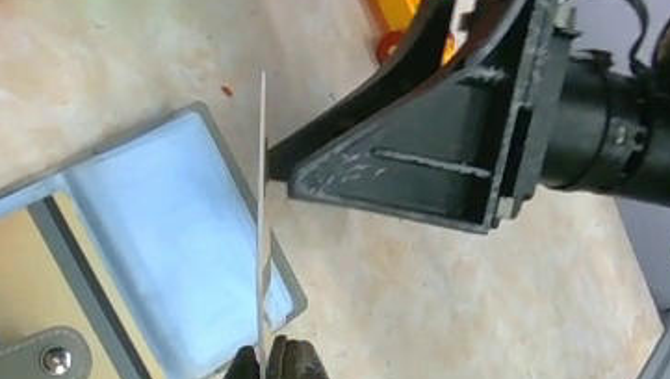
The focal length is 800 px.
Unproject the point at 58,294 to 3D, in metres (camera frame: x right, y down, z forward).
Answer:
(-0.100, 0.038, 0.281)

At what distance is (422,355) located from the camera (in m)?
0.459

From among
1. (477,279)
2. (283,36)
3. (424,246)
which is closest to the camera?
(283,36)

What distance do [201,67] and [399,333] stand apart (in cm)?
18.1

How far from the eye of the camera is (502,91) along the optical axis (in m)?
0.326

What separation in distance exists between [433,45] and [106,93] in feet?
0.493

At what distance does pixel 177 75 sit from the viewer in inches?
14.77

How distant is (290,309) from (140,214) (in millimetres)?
82

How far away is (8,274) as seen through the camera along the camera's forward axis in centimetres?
26.8

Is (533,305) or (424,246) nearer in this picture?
(424,246)

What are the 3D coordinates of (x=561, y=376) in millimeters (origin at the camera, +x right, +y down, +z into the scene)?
(165, 137, 589)

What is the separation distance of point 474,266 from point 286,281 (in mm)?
217

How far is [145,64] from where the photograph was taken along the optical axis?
36.2cm

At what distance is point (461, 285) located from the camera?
20.40 inches

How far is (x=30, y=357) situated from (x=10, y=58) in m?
0.124

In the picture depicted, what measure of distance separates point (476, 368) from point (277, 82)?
0.217 meters

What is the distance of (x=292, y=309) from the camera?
1.148 ft

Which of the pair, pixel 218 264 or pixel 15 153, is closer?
pixel 15 153

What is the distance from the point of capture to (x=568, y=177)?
0.368 meters

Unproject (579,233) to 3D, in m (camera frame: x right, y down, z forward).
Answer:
(0.206, 0.038, 0.695)

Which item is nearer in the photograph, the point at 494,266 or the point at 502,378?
the point at 502,378

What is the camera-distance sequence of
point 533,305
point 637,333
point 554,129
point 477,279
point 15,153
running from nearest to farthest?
1. point 15,153
2. point 554,129
3. point 477,279
4. point 533,305
5. point 637,333

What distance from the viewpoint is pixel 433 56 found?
0.382m
